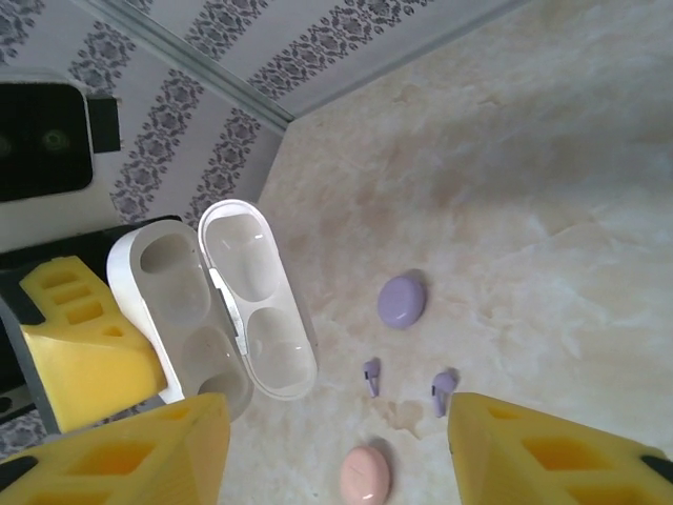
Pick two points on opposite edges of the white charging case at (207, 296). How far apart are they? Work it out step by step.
True size ≈ 5.3 cm
Opposite edges: (174, 221), (251, 396)
Apparent size = √((251 - 174)² + (396 - 221)²) = 191 px
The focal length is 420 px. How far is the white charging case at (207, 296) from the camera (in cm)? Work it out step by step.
Depth = focal length · true size / apparent size = 420 · 5.3 / 191 = 11.7 cm
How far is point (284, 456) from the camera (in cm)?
44.8
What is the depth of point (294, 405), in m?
0.47
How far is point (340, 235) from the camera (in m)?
0.53
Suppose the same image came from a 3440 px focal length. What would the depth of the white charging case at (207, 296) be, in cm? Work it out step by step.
Depth = focal length · true size / apparent size = 3440 · 5.3 / 191 = 95.5 cm
